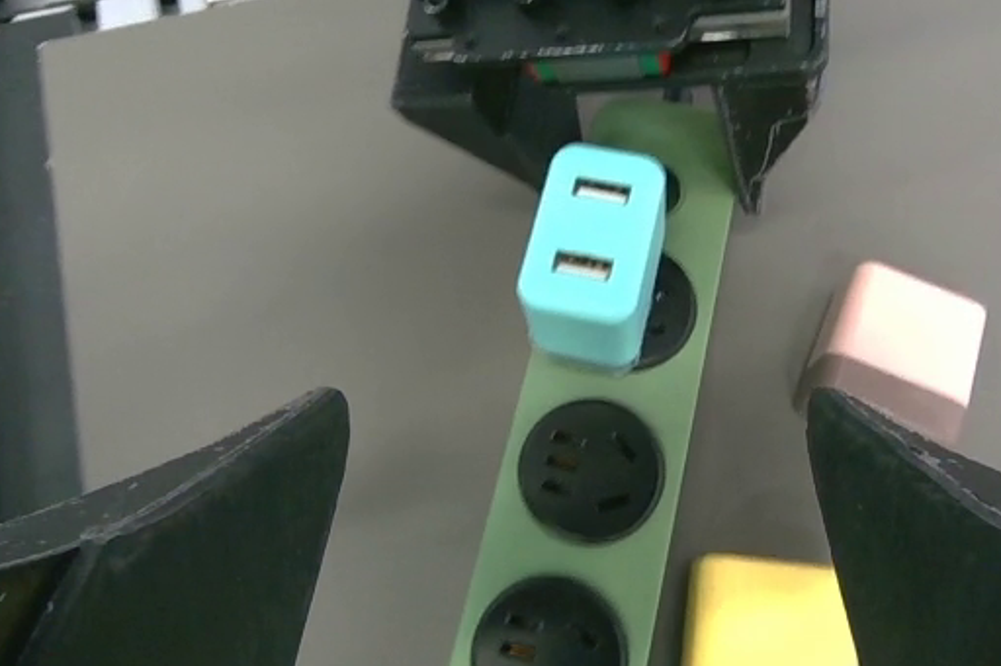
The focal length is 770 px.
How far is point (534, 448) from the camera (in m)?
0.19
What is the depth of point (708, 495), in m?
0.22
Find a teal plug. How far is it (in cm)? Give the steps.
Pixel: (599, 233)
Edge pixels: (570, 359), (614, 149)
Size in pixels = sqrt((614 - 570)**2 + (359 - 149)**2) = 215 px
Physical size ~ 5.1 cm
Depth = focal length * physical size / size in pixels = 770 * 5.1 / 215 = 18.3 cm
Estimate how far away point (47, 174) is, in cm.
25.5
